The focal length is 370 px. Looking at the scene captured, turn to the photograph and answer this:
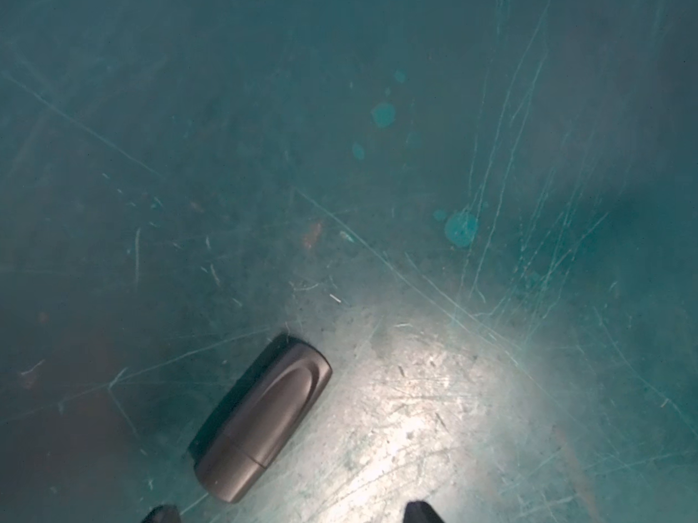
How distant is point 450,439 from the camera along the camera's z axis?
5.50 inches

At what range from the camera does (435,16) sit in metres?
0.139

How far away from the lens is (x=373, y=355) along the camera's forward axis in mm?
130

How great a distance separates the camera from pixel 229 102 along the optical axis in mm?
116

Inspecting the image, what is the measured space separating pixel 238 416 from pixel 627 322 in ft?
0.514

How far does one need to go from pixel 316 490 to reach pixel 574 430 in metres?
0.106

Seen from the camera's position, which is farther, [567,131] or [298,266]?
[567,131]

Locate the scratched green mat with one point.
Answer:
(460,196)

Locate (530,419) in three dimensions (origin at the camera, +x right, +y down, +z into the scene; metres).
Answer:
(0.068, 0.057, 0.152)

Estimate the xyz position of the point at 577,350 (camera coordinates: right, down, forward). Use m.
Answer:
(0.087, 0.033, 0.159)

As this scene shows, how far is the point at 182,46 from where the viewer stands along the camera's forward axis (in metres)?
0.111

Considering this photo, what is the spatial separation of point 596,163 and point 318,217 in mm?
111

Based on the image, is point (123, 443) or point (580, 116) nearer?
point (123, 443)

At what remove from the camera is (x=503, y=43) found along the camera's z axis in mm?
147

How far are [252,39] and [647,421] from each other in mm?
206

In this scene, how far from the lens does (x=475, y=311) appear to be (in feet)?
0.473

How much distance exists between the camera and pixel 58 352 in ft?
0.321
